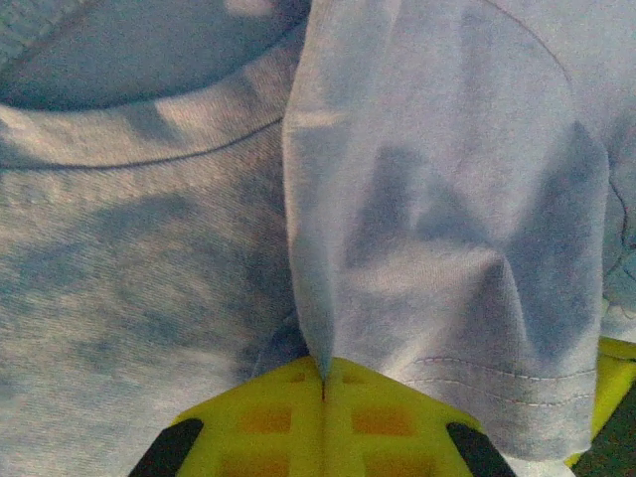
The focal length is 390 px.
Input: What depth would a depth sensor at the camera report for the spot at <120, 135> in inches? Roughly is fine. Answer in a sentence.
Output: I'd estimate 3 inches.
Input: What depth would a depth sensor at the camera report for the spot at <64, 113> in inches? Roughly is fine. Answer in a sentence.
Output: It's about 3 inches away.
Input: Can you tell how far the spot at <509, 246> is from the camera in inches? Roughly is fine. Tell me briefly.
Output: Roughly 5 inches from the viewpoint.
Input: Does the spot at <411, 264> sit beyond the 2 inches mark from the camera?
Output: Yes
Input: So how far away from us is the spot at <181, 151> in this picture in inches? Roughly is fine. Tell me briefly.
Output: Around 3 inches.
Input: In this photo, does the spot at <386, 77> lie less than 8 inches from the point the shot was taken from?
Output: Yes
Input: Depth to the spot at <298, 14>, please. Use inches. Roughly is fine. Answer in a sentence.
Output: That's 4 inches.
